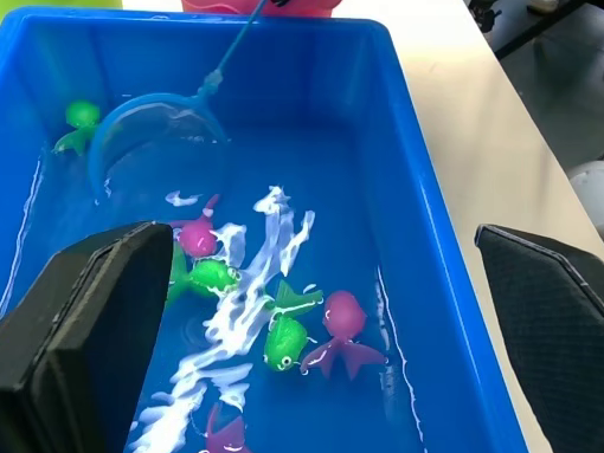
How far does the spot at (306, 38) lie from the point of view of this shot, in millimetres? Approximately 230 millimetres.
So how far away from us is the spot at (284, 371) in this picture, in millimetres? Approximately 197 millimetres.
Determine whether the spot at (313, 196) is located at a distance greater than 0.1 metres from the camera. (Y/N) Y.
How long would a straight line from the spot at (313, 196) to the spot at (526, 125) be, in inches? Approximately 7.5 inches.
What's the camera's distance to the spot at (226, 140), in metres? Approximately 0.260 metres.
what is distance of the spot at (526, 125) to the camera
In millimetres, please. Approximately 338 millimetres.
